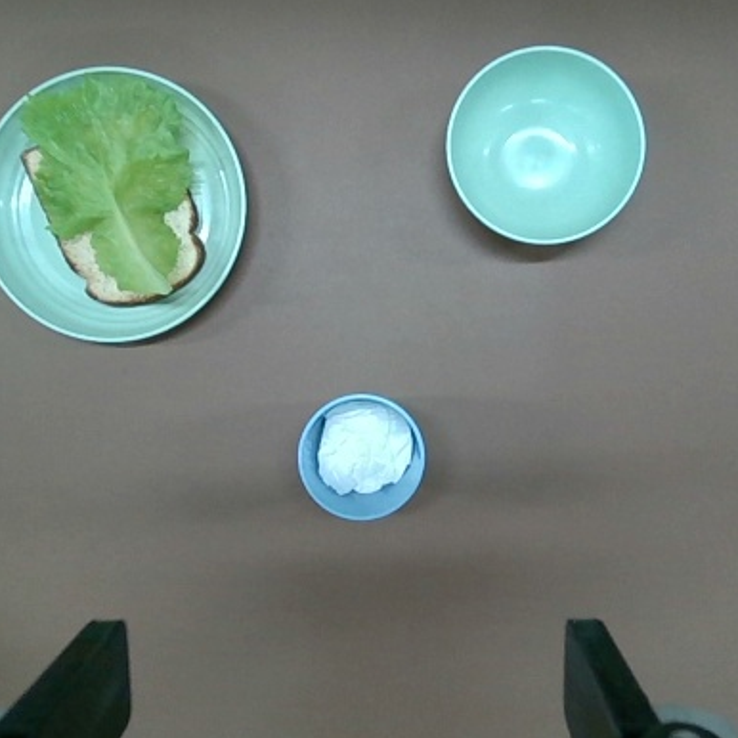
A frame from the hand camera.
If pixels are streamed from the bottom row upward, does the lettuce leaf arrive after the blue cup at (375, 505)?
Yes
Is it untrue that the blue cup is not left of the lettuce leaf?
No
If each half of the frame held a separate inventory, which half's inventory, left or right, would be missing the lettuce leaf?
Right
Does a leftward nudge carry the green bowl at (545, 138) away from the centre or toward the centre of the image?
Toward the centre
